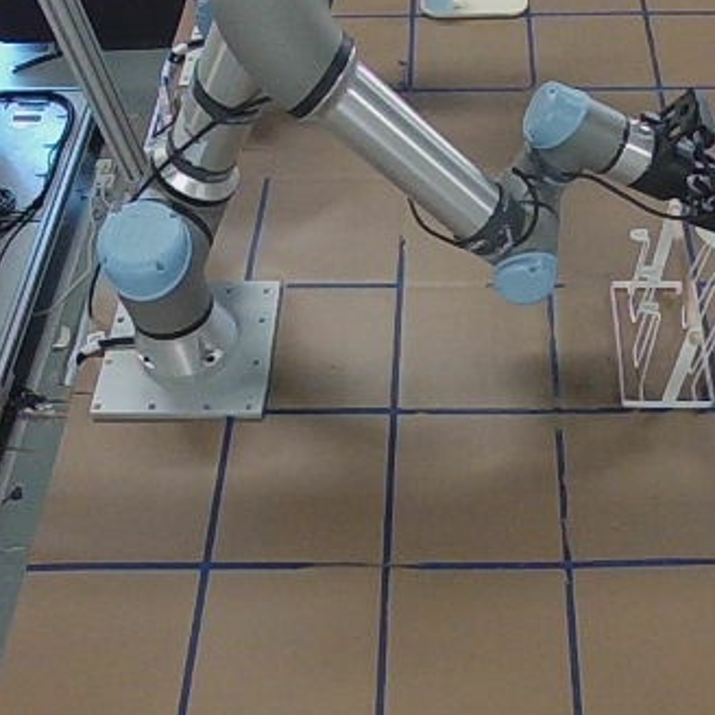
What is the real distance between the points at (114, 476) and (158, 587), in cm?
18.5
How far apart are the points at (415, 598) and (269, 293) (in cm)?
55.6
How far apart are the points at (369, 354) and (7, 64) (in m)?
2.496
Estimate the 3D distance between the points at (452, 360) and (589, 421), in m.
0.228
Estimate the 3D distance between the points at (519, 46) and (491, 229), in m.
0.878
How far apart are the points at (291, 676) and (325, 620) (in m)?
0.080
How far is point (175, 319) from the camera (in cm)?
109.8
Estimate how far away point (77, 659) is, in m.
1.003
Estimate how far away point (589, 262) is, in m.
1.317
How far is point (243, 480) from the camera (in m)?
1.124
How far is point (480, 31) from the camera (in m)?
1.630
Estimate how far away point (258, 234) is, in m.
1.351
